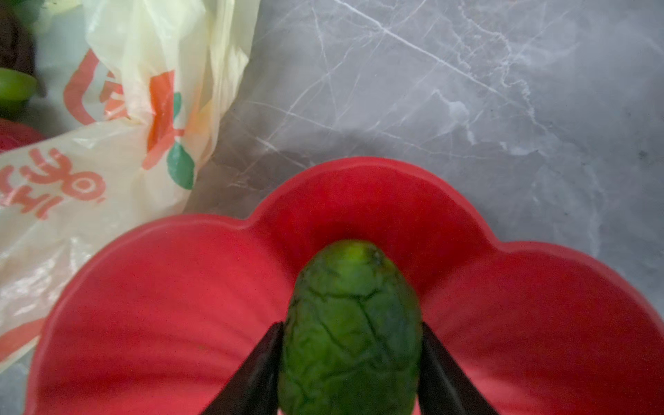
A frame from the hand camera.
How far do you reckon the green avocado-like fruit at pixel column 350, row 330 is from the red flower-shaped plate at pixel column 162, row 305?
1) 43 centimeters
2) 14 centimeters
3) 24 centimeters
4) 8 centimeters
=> 4
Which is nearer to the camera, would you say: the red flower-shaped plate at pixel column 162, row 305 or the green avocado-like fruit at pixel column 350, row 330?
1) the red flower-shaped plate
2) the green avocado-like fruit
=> 2
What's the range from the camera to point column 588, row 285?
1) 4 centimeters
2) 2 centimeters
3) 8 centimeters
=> 3
